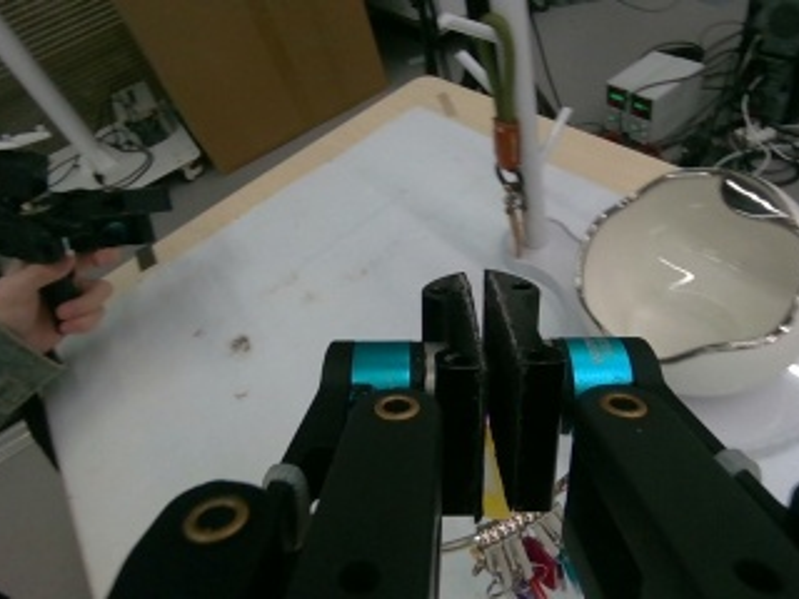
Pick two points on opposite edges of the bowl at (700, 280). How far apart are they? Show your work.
True size ≈ 13.4 cm
Edges: (629, 197), (793, 361)
Apparent size = √((793 − 629)² + (361 − 197)²) = 232 px
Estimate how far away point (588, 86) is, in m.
1.832
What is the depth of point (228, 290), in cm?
53.1
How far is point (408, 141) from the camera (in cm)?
62.6
